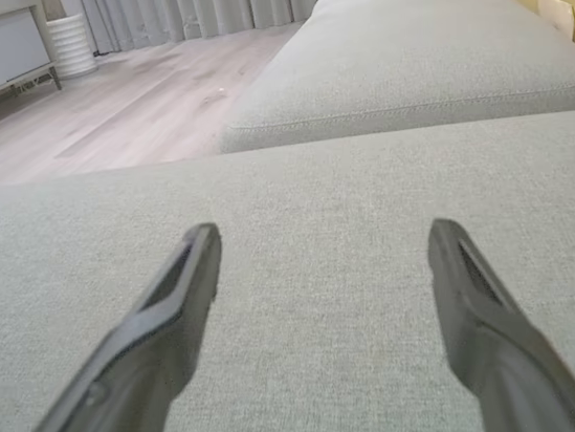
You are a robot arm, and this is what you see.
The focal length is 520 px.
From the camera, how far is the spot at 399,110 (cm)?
That's 66.7 centimeters.

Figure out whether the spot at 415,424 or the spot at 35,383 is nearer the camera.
The spot at 415,424 is closer.

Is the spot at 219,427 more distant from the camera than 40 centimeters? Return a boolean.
false

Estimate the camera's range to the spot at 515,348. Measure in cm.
Estimated at 7.4 centimeters.

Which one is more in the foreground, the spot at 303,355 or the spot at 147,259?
It looks like the spot at 303,355 is nearer.

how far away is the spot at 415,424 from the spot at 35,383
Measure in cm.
About 19.2 centimeters apart.

